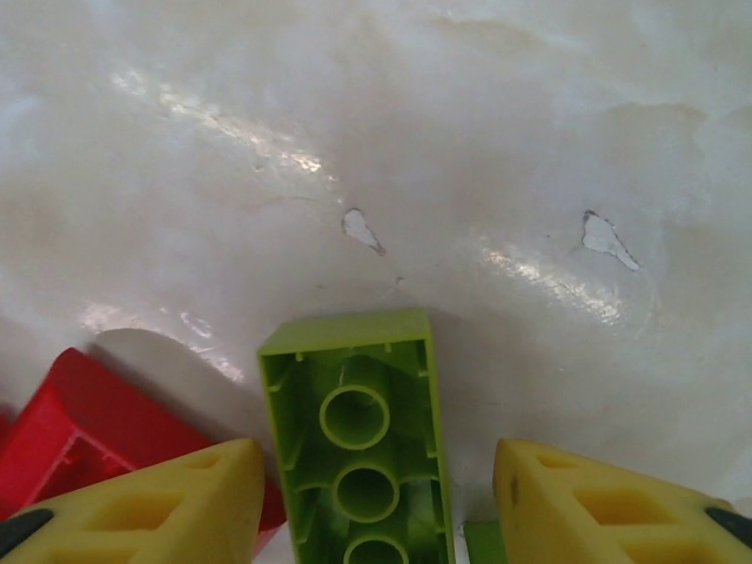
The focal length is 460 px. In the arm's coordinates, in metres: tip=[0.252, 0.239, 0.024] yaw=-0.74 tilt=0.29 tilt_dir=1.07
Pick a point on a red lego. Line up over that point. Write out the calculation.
Red lego: pixel (87, 429)
Where the gripper would land: (379, 461)
Gap right in the picture ~ -0.056 m
Gap up in the picture ~ 0.010 m
Picture right, in the arm's axes = (cos(yaw), sin(yaw)) = (cos(-0.74), sin(-0.74)) = (0.738, -0.674)
Picture up, in the arm's axes = (-sin(yaw), cos(yaw)) = (0.674, 0.738)
Move = gap right * picture right + gap up * picture up = -0.056 * (0.738, -0.674) + 0.010 * (0.674, 0.738) = (-0.035, 0.045) m
Target = tip + move = (0.252, 0.239) + (-0.035, 0.045) = (0.217, 0.284) m
Distance to move = sqrt((-0.035)**2 + 0.045**2) = 0.057 m
Lined up to begin with (within 0.02 m)? 0.057 >= 0.02, so no
